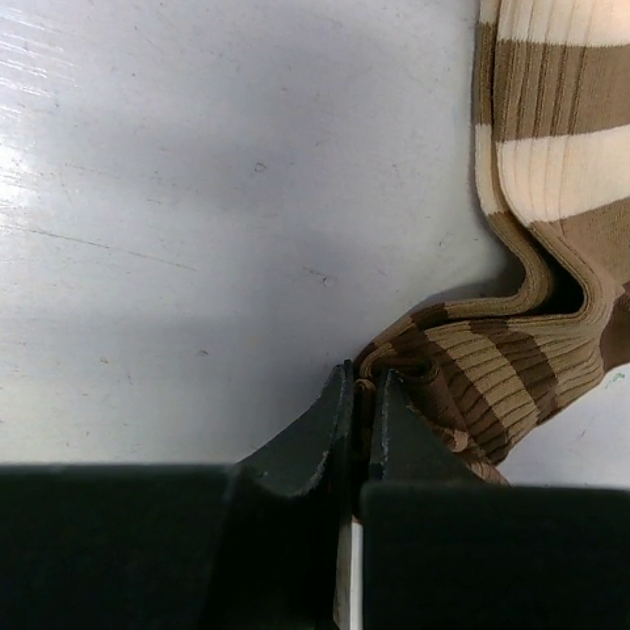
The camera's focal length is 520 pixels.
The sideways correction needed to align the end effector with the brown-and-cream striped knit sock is 58 mm right.
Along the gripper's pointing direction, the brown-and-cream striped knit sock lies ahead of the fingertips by 52 mm.
